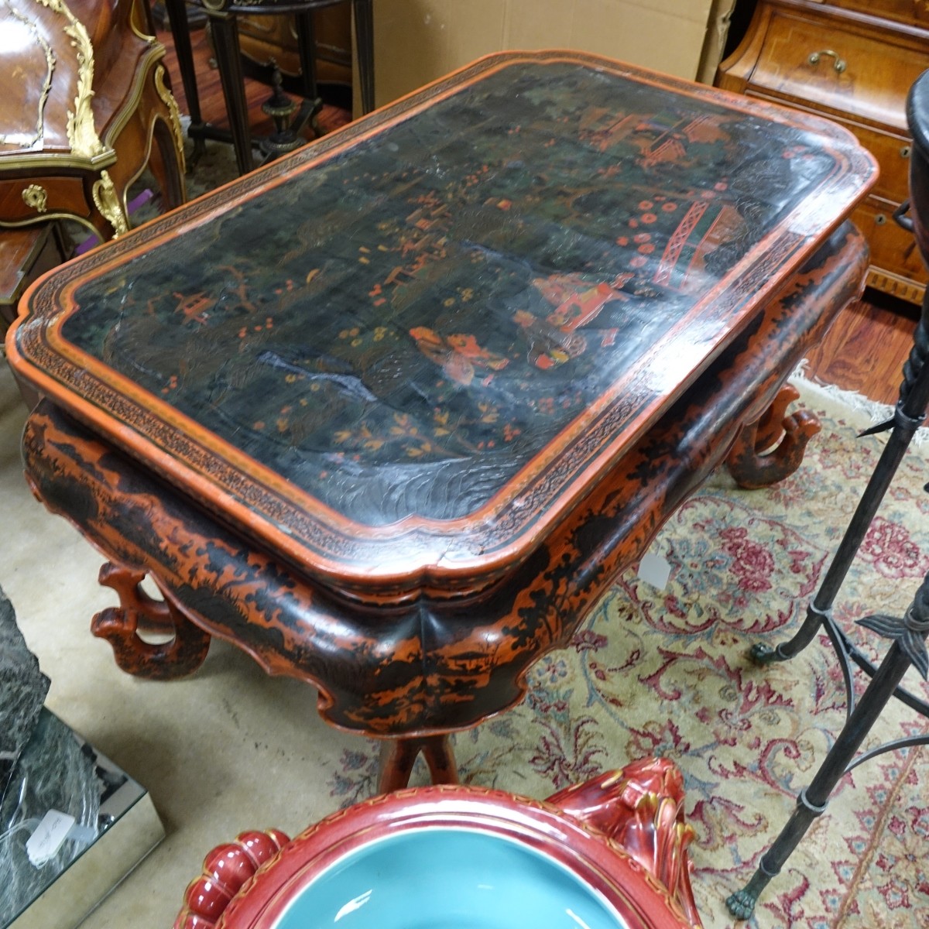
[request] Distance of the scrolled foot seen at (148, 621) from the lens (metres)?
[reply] 1.66 m
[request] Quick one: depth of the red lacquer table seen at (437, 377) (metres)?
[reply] 1.38 m
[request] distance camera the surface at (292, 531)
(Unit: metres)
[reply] 1.26 m
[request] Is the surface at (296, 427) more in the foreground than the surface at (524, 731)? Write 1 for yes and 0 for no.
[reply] 1
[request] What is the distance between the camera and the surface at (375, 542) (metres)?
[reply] 1.25 m
